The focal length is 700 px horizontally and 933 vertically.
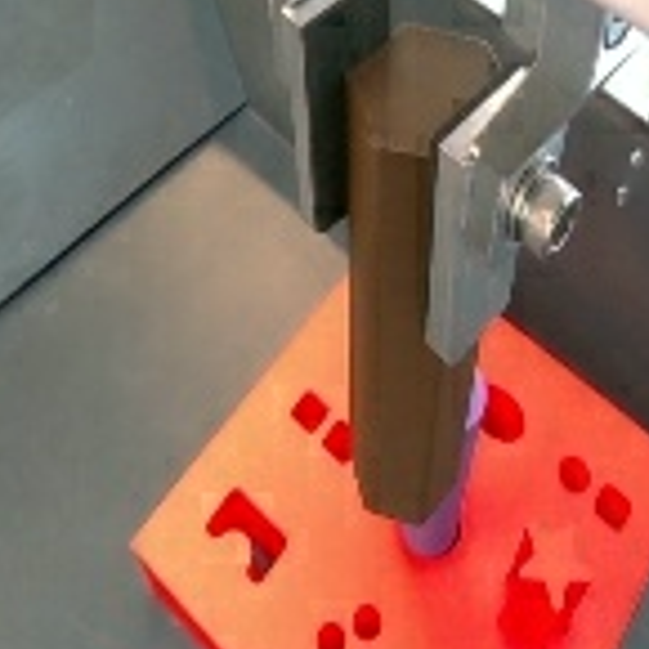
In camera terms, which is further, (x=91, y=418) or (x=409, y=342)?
(x=91, y=418)

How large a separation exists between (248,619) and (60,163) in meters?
0.320

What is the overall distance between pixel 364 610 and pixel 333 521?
0.041m

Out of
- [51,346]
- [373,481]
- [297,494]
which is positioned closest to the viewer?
[373,481]

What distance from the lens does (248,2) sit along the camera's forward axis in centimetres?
55.4

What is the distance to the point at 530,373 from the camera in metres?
0.425

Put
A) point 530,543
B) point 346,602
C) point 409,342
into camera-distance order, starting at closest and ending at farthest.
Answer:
point 409,342 → point 530,543 → point 346,602

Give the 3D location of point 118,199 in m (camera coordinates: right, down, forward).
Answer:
(-0.161, -0.073, 0.566)

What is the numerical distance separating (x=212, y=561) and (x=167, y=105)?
1.043ft

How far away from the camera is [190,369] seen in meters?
0.495

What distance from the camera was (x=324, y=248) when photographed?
54.4cm

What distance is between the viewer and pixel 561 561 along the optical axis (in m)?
0.316

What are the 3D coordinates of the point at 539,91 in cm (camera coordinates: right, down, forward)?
(3.4, -2.7, 10.9)

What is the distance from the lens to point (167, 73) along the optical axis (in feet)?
1.918

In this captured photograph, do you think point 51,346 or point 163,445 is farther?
point 51,346

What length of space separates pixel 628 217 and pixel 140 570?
12.79 inches

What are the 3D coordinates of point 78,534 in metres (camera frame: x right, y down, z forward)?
(-0.153, 0.099, 0.440)

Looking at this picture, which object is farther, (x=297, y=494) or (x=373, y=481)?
(x=297, y=494)

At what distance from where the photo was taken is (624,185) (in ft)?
1.217

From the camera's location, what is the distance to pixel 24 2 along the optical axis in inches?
20.87

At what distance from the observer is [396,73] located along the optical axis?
0.437 ft

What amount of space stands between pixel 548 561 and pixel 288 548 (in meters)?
0.139

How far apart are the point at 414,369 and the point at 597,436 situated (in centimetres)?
29.0
